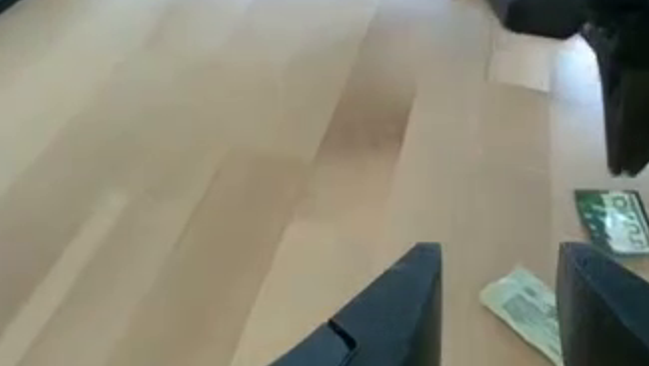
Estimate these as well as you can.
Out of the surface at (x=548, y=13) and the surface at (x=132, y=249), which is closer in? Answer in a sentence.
I'd say the surface at (x=548, y=13).

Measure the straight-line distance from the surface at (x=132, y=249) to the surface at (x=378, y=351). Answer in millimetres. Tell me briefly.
approx 278 mm

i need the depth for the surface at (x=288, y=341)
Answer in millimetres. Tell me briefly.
About 295 mm from the camera.

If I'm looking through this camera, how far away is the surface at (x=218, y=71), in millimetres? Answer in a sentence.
It's roughly 443 mm from the lens.

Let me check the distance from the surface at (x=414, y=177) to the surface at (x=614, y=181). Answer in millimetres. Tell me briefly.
approx 129 mm

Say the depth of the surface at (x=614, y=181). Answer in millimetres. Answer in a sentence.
The camera is 385 mm from the surface at (x=614, y=181).

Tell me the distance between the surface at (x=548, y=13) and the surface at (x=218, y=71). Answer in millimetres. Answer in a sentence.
They're about 248 mm apart.

